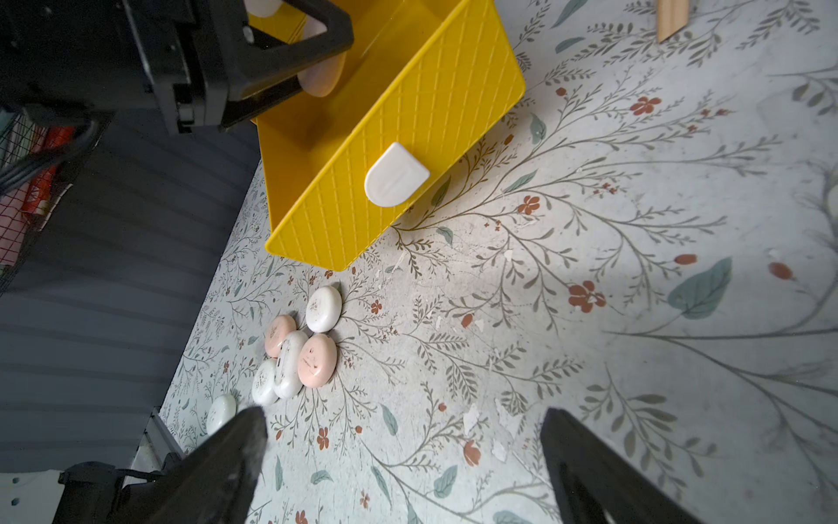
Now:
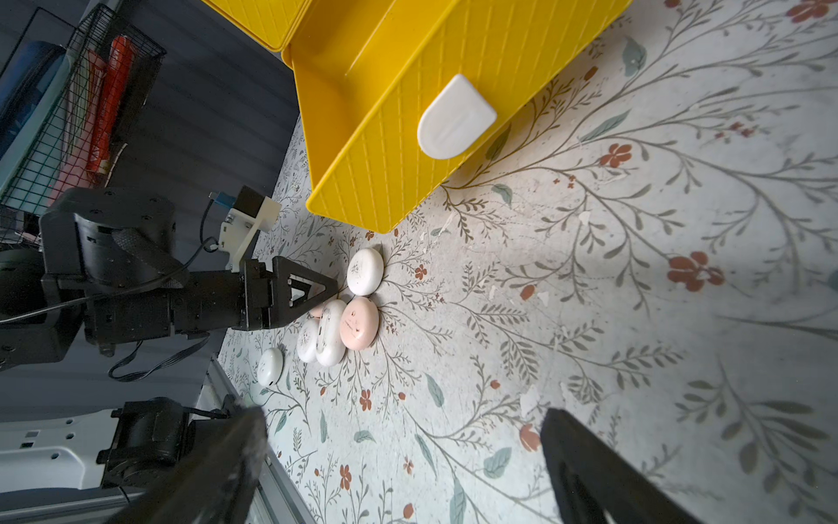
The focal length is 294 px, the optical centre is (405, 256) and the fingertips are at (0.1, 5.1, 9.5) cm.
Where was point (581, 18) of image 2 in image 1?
[487, 104]
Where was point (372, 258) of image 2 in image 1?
[330, 295]
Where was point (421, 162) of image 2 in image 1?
[370, 209]
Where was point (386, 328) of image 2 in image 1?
[343, 363]
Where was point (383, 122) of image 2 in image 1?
[335, 176]
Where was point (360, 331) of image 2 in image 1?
[318, 367]
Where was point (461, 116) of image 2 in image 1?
[400, 173]
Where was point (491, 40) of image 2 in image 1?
[420, 118]
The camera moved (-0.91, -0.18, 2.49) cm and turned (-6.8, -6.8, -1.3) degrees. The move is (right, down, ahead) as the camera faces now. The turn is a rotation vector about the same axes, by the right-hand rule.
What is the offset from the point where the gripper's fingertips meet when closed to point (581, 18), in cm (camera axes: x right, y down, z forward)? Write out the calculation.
Same point in image 1: (487, 104)
Lens distortion: small
Corrected for the turn = (487, 104) rotated by (6.8, 6.8, 1.3) degrees = (538, 51)
Parallax in x = 538 - 581 = -43 px
Pixels from centre = 538 - 405 = 133 px
Depth = (focal length * move right - pixels from centre * move ahead) / parallax = (294 * (-0.91) - 133 * 2.49) / (-43) = (-267.54 - 331.17) / (-43) = -598.71 / (-43) = 13.9 cm
Right of the camera ≈ 8.4 cm
Down from the camera ≈ -10.5 cm
Offset = (right, down, depth) - fingertips = (8.4, -10.5, 13.9) - (0.1, 5.1, 9.5) = (8.3, -15.6, 4.4) cm
Would closing now pinch that exact spot? no
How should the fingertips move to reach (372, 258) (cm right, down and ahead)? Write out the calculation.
Same point in image 1: (330, 295)
Lens distortion: small
Corrected for the turn = (330, 295) rotated by (6.8, 6.8, 1.3) degrees = (366, 258)
Parallax in x = 366 - 372 = -6 px, too small to triangulate
Depth ≈ 30.6 cm
Right of the camera = (x - centre x) * depth / focal length = (372 - 405) * 30.6 / 294 = -3.4 cm
Down from the camera = (y - centre y) * depth / focal length = (258 - 256) * 30.6 / 294 = 0.2 cm
Offset = (right, down, depth) - fingertips = (-3.4, 0.2, 30.6) - (0.1, 5.1, 9.5) = (-3.5, -4.9, 21.1) cm
Would closing now pinch that exact spot? no
